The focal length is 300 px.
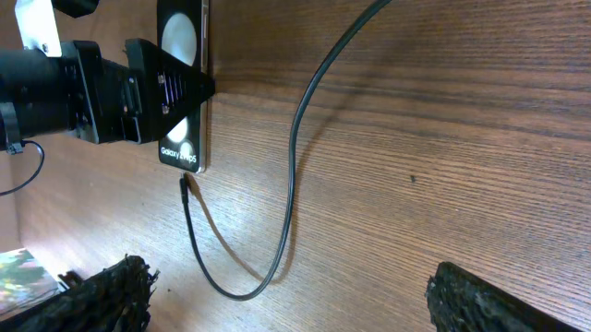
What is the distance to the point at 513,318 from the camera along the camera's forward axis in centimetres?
6.1

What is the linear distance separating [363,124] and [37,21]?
22.5 centimetres

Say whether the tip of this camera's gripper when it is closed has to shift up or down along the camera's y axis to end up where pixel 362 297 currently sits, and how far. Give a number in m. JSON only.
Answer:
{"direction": "down", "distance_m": 0.054}

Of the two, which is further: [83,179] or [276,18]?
[83,179]

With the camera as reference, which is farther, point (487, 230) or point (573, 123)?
point (487, 230)

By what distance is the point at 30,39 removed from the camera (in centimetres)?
20.5

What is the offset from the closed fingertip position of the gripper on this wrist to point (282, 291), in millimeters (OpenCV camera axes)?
(-9, 69, 149)

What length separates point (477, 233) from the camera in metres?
0.16

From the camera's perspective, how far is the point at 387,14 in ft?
0.57

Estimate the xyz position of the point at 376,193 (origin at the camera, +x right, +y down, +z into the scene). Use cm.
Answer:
(5.2, 1.8, 18.7)

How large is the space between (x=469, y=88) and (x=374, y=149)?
0.196ft

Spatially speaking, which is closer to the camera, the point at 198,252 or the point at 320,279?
the point at 320,279

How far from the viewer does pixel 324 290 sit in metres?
0.22

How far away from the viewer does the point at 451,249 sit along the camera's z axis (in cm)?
16.5

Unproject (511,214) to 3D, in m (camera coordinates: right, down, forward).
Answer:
(0.108, 0.025, 0.147)

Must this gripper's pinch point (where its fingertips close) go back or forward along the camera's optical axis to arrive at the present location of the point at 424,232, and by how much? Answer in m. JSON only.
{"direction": "forward", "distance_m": 0.078}

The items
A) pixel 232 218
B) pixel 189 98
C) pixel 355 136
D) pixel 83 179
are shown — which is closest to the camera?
pixel 355 136

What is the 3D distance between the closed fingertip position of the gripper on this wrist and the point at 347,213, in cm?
11.2

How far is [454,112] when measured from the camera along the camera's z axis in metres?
0.16

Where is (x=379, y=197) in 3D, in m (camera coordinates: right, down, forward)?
(0.054, 0.020, 0.186)

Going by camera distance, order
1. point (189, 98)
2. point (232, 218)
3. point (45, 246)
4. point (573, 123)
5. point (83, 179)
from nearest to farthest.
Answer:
point (573, 123), point (189, 98), point (232, 218), point (83, 179), point (45, 246)

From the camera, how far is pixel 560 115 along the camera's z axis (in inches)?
5.23

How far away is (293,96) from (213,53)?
9.6 centimetres

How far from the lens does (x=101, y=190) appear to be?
16.97 inches

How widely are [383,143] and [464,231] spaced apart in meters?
0.07

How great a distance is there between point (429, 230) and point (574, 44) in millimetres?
108

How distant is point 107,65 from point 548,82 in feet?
0.82
